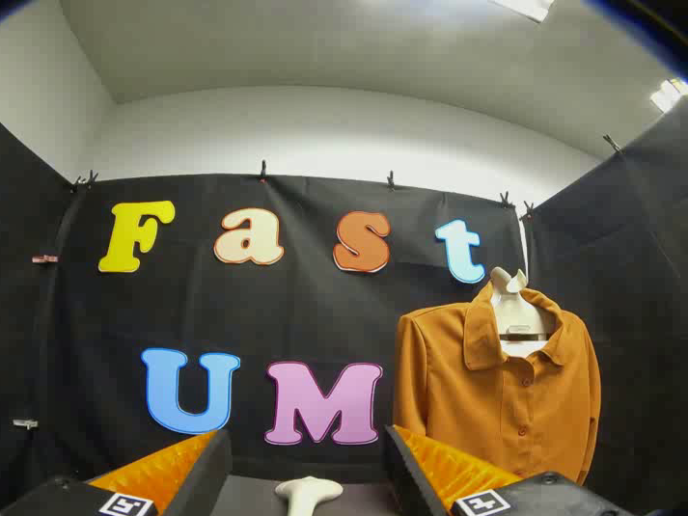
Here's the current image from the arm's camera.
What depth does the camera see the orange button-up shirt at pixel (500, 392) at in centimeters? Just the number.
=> 41.5
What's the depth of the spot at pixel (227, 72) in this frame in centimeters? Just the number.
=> 181.4
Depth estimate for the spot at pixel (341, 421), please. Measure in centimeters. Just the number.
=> 81.6
